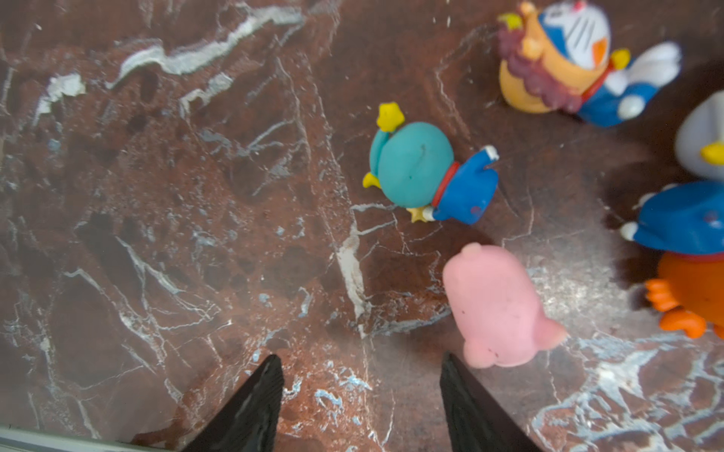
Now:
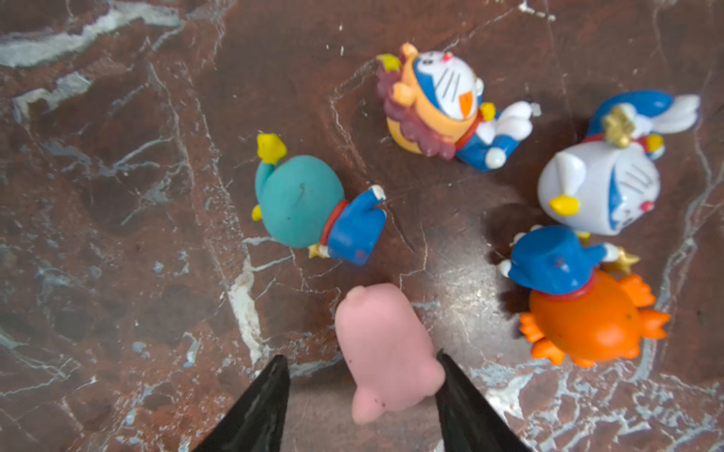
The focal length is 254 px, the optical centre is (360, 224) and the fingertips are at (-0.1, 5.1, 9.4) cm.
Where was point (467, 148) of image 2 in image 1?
[593, 101]
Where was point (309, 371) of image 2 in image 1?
[407, 328]
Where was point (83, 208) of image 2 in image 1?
[225, 182]
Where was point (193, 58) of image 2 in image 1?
[312, 48]
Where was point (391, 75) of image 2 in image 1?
[513, 33]
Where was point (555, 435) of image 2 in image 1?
[685, 421]
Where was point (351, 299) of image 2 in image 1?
[465, 253]
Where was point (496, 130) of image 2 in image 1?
[629, 79]
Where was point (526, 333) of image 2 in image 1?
[654, 301]
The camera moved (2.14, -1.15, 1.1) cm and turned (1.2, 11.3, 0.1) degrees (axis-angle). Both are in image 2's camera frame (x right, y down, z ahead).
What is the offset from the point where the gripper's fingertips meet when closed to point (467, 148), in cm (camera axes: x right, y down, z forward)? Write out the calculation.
Same point in image 1: (593, 101)
Lens distortion: small
With the camera's turn undone = (593, 101) rotated by (-1.2, -11.3, -0.1) degrees = (512, 124)
Disparity in x = 512 - 467 = 45 px
Pixels from centre = 512 - 360 = 152 px
Depth = (focal length * move right - pixels from centre * move ahead) / disparity = (254 * 2.14 - 152 * 1.1) / 45 = (543.56 - 167.2) / 45 = 376.36 / 45 = 8.4 cm
Right of the camera = (x - centre x) * depth / focal length = (467 - 360) * 8.4 / 254 = 3.5 cm
Down from the camera = (y - centre y) * depth / focal length = (148 - 224) * 8.4 / 254 = -2.5 cm
Offset = (right, down, depth) - fingertips = (3.5, -2.5, 8.4) - (-0.1, 5.1, 9.4) = (3.6, -7.6, -1.0) cm
Between the fingers? no
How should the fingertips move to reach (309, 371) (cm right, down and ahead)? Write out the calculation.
Same point in image 1: (407, 328)
Lens distortion: small
With the camera's turn undone = (407, 328) rotated by (-1.2, -11.3, -0.1) degrees = (357, 332)
Disparity in x = 357 - 309 = 48 px
Pixels from centre = 357 - 360 = -3 px
Depth = (focal length * move right - pixels from centre * move ahead) / disparity = (254 * 2.14 - (-3) * 1.1) / 48 = (543.56 - (-3.3)) / 48 = 546.86 / 48 = 11.4 cm
Right of the camera ~ -2.3 cm
Down from the camera ~ 6.2 cm
Offset = (right, down, depth) - fingertips = (-2.3, 6.2, 11.4) - (-0.1, 5.1, 9.4) = (-2.2, 1.1, 2.0) cm
Between the fingers? no
